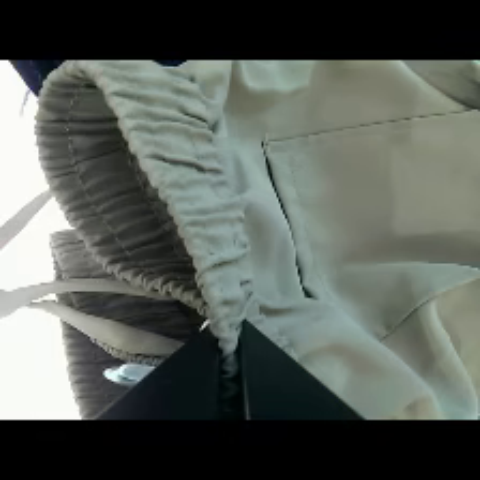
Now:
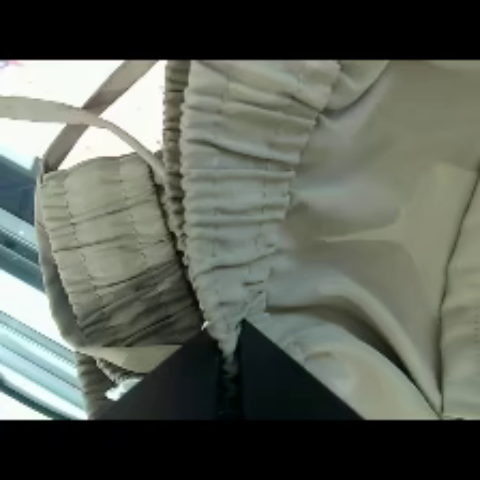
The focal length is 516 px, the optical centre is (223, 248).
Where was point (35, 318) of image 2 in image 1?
out of view
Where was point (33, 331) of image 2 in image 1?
out of view
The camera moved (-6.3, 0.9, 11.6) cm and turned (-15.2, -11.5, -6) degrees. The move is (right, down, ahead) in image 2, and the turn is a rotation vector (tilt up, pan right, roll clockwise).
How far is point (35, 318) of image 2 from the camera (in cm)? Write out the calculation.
Same point in image 1: out of view, so can't triangulate
Depth ~ 31.7 cm
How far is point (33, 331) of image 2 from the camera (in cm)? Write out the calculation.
Same point in image 1: out of view, so can't triangulate
Depth ~ 32.0 cm
